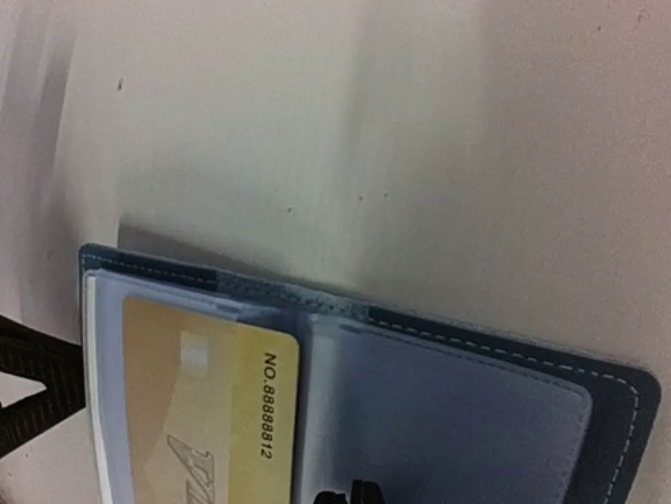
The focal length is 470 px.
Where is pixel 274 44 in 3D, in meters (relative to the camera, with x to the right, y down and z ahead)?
(-0.016, -0.053, 0.111)

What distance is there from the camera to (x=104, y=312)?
0.128m

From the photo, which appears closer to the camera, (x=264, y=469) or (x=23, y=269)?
(x=264, y=469)

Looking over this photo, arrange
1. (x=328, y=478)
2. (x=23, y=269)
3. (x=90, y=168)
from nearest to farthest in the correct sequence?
(x=328, y=478)
(x=90, y=168)
(x=23, y=269)

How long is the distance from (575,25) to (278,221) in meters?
0.078

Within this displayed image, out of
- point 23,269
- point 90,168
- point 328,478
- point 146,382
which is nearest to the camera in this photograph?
point 328,478

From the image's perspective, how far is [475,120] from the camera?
0.084 meters

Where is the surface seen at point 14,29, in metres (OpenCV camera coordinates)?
(-0.212, -0.150, 0.236)

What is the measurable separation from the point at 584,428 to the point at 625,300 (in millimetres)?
24

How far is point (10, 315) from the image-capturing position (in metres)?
0.231

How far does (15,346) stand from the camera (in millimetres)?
127

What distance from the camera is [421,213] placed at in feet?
0.298

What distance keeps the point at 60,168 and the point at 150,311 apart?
109 millimetres

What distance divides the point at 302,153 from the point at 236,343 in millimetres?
46

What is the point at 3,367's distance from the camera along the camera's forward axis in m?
0.125

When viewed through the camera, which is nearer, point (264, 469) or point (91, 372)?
point (264, 469)

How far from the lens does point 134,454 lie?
125 mm

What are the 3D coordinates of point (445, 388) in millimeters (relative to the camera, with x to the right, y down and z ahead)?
(21, 26, 85)

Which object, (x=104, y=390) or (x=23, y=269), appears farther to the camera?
(x=23, y=269)

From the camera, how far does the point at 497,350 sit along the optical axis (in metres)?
0.081

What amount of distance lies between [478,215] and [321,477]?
0.221 feet

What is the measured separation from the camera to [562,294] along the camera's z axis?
7.6cm
